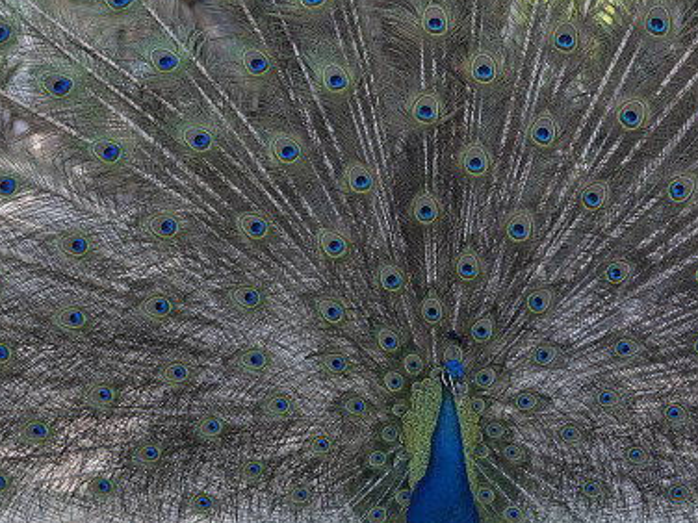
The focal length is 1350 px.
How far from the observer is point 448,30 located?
4.18 m

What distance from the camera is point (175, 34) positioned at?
168 inches

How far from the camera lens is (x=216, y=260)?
14.1 feet

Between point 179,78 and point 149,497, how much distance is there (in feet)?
4.28

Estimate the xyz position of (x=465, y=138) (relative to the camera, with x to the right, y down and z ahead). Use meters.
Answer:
(0.37, -0.39, 4.29)

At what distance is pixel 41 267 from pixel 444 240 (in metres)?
1.26

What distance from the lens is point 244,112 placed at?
4294 mm

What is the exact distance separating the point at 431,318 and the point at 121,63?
1.26 metres

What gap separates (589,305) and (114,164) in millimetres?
1564

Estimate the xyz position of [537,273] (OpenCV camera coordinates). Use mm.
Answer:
(610, 39, 4340)

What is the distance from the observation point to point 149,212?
4.27 metres

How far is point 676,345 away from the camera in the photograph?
14.0ft

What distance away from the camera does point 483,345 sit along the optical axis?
4.36 metres

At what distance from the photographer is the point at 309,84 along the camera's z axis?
4.29 m

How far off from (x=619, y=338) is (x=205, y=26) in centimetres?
199

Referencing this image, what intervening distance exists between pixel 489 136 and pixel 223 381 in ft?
3.75

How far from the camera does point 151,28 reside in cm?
427

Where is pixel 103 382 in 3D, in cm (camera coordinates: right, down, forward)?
(-76, 38, 424)
